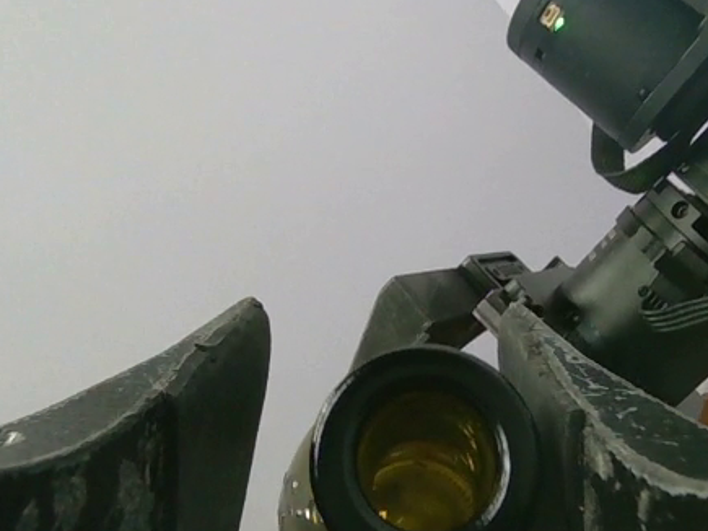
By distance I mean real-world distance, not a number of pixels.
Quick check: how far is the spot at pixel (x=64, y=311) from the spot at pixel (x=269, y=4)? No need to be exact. 0.39 m.
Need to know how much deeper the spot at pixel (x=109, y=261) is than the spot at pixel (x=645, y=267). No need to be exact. 0.47 m.
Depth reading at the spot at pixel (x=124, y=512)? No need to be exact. 0.08 m.
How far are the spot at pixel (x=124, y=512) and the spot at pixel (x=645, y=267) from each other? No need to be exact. 0.18 m.
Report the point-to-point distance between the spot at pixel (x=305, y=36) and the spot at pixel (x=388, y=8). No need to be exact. 0.11 m.
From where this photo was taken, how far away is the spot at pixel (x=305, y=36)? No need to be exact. 0.78 m.
